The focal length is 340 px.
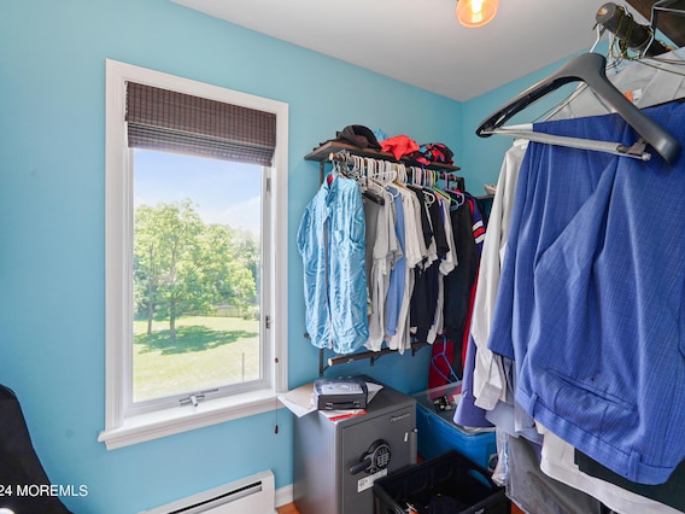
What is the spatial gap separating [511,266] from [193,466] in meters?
1.78

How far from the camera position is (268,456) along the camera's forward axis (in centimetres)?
187

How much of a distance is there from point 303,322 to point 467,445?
1100mm

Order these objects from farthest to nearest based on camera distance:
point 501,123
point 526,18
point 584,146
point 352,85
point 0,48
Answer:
point 352,85 → point 526,18 → point 0,48 → point 501,123 → point 584,146

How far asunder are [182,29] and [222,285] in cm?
126

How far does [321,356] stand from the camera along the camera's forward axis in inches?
76.9

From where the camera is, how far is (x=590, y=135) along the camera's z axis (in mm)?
650

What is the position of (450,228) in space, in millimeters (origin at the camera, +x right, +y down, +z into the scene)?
(566, -148, 1749)

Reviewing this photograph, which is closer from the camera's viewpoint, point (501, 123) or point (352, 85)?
point (501, 123)

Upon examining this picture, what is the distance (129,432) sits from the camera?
1.52 metres

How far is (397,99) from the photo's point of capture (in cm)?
231

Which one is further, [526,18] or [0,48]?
[526,18]

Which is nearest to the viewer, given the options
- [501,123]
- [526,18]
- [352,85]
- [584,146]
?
[584,146]

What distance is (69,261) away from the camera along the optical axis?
1458mm

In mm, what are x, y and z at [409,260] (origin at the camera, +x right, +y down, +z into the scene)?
(319, 14, 1592)

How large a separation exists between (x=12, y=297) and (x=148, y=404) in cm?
72

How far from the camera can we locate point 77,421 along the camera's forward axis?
1.46m

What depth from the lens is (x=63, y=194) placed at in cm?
144

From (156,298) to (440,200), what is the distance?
1.51m

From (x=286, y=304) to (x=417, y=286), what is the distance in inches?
28.7

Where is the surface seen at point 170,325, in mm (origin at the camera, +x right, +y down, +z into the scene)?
(-859, 342, 1738)

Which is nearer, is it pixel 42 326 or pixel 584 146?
pixel 584 146

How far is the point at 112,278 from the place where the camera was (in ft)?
4.98
